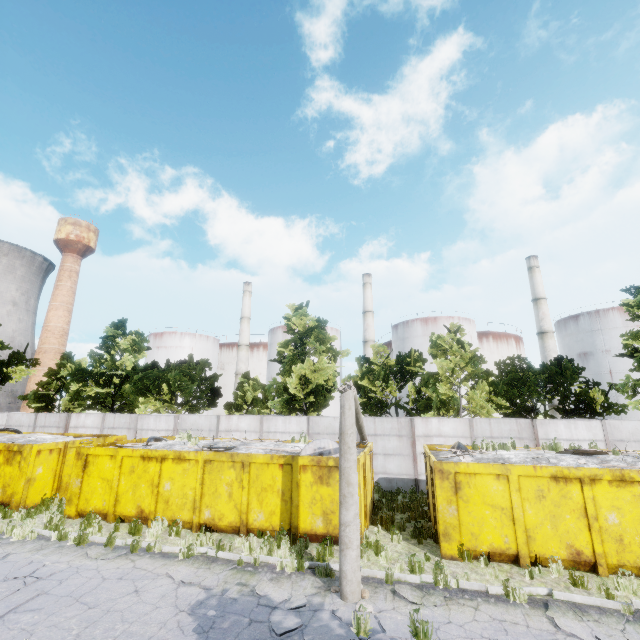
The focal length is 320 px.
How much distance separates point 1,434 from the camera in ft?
56.7

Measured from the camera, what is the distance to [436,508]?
1049 centimetres

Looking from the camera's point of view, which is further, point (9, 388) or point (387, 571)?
point (9, 388)

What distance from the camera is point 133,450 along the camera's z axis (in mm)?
12555

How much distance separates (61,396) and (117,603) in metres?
29.2

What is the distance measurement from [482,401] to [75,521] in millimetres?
18995

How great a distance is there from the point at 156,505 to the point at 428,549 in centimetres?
960

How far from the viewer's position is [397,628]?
6.34 meters

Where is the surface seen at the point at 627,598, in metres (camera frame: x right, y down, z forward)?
(7.16, 6.49, 7.45)

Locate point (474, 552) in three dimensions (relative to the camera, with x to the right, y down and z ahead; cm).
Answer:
(446, 672, 924)

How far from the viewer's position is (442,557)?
30.6ft

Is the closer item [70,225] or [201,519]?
[201,519]

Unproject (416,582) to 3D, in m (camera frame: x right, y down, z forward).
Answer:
(2.42, 6.59, 8.04)

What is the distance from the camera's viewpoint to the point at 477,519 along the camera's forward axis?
370 inches

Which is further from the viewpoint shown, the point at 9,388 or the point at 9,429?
the point at 9,388

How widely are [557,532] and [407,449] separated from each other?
824 centimetres

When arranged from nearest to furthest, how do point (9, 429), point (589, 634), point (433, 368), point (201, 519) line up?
point (589, 634), point (201, 519), point (9, 429), point (433, 368)

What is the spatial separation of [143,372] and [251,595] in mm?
20680

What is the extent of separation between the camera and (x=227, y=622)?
655 cm

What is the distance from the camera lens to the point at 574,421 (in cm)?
1547

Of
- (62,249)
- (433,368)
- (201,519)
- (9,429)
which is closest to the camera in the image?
(201,519)

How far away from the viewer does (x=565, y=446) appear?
15.3 meters

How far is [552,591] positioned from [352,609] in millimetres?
4762
